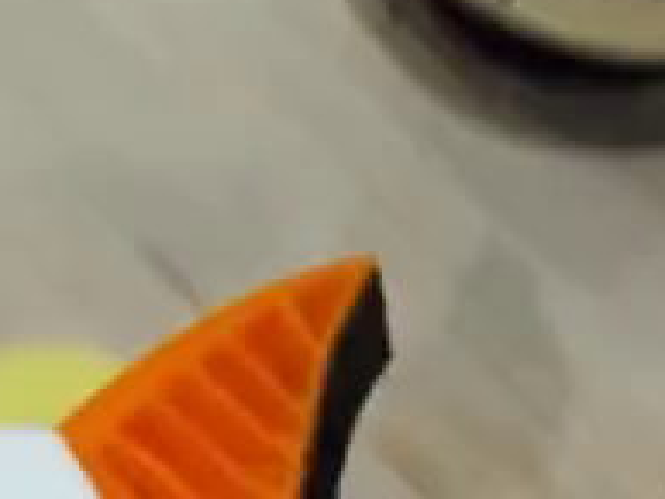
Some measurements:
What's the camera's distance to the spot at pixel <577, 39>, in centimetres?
40.3
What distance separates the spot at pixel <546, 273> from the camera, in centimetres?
44.4
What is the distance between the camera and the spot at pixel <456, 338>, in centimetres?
43.2
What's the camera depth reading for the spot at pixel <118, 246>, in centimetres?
43.9
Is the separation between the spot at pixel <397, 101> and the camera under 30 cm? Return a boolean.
False
